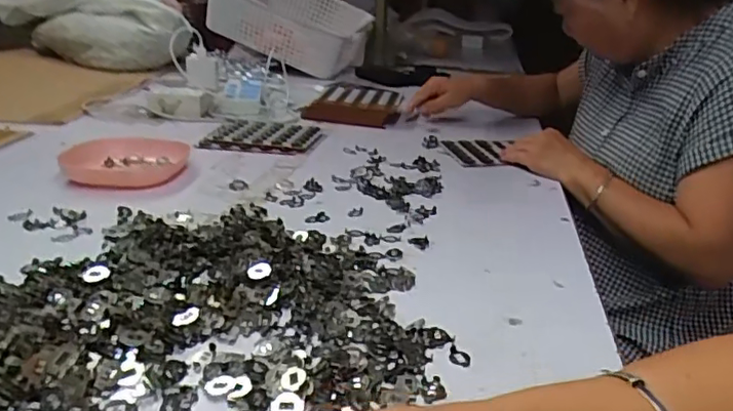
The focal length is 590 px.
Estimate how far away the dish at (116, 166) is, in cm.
74.9
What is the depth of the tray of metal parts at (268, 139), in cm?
92.5
